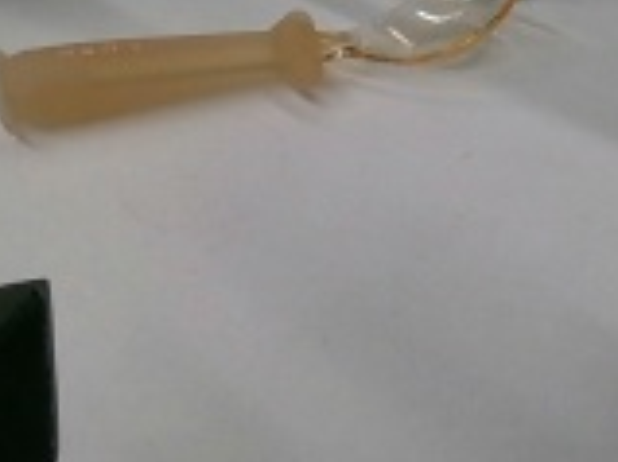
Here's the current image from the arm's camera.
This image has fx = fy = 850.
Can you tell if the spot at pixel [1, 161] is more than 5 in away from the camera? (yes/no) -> yes
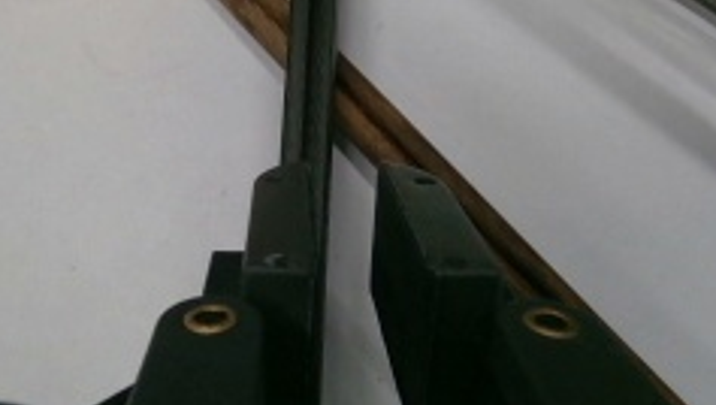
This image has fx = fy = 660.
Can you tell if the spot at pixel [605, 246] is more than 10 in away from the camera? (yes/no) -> no
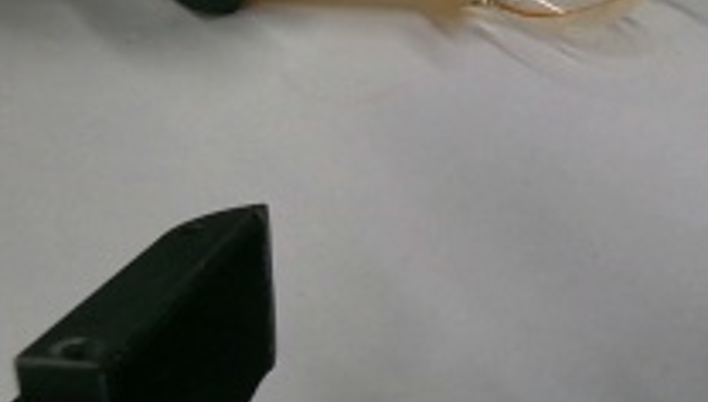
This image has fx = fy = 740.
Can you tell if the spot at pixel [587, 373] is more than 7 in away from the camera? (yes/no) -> no
